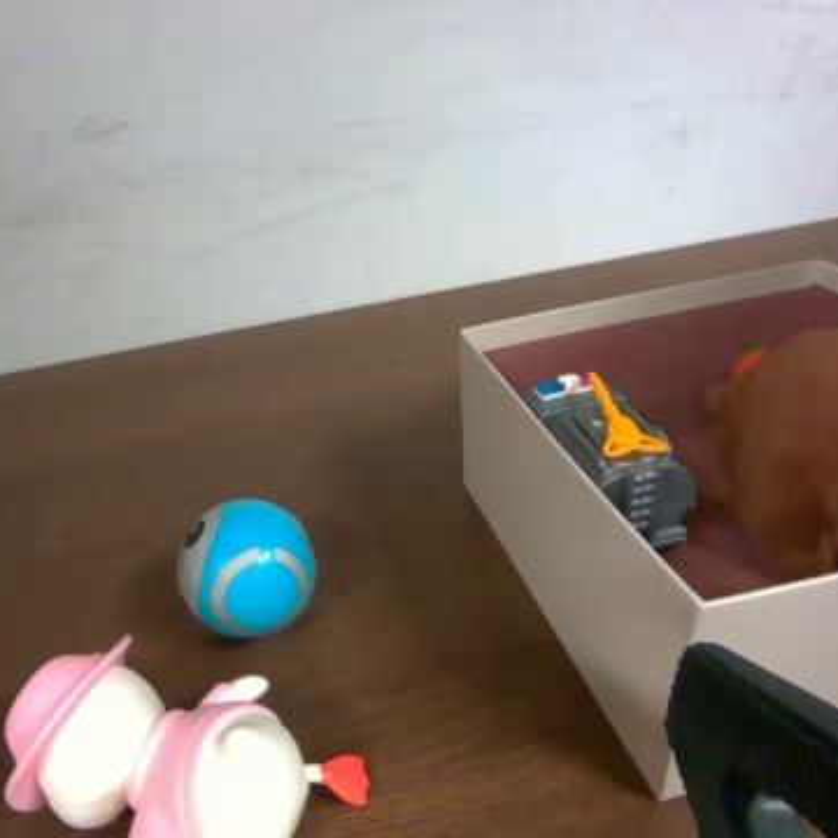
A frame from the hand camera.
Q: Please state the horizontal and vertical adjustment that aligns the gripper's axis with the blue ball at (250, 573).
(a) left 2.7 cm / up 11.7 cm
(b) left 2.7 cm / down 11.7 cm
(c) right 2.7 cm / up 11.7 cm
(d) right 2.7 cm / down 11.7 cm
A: b
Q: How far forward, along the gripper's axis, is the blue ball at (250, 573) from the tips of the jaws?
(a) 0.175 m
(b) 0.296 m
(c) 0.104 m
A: a
